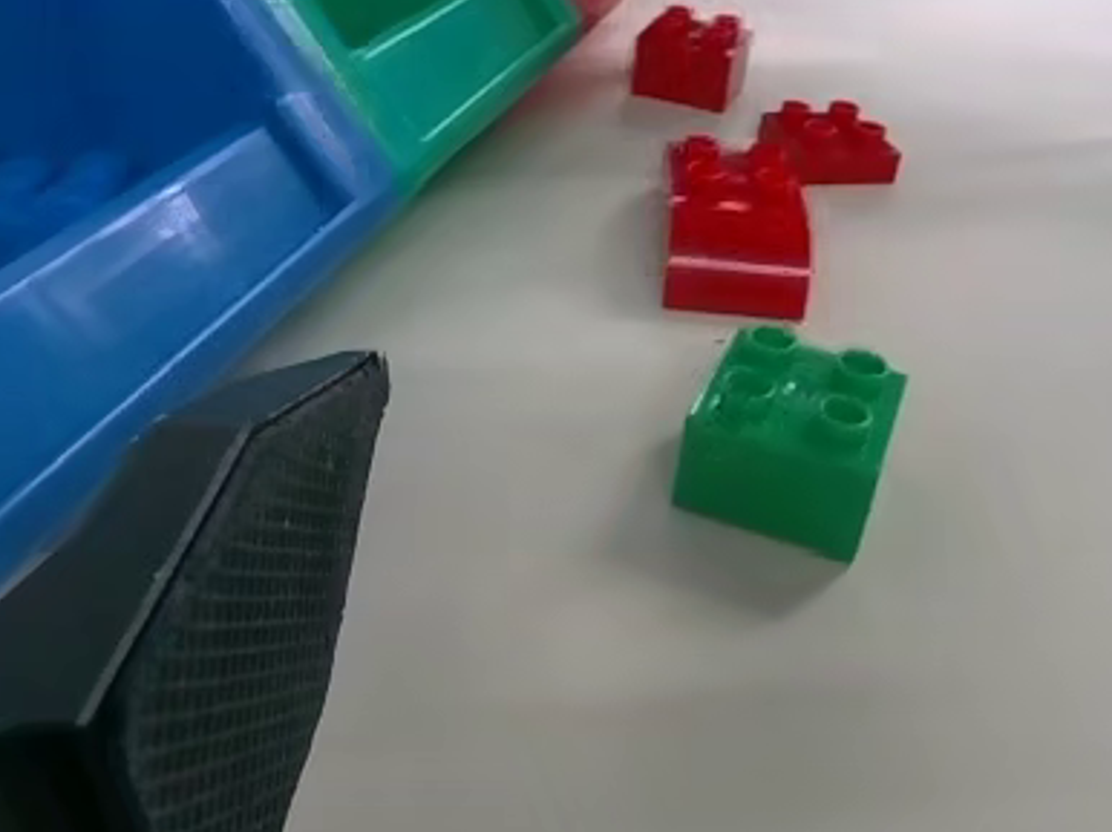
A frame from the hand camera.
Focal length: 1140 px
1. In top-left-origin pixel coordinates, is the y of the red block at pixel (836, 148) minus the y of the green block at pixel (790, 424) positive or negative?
negative
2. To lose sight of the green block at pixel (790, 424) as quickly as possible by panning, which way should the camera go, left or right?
left
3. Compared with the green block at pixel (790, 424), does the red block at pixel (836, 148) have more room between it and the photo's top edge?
no
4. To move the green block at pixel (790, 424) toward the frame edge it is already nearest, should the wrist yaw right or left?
left
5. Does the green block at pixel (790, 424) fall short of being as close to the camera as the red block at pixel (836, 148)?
no
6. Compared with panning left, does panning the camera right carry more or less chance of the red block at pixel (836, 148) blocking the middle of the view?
more
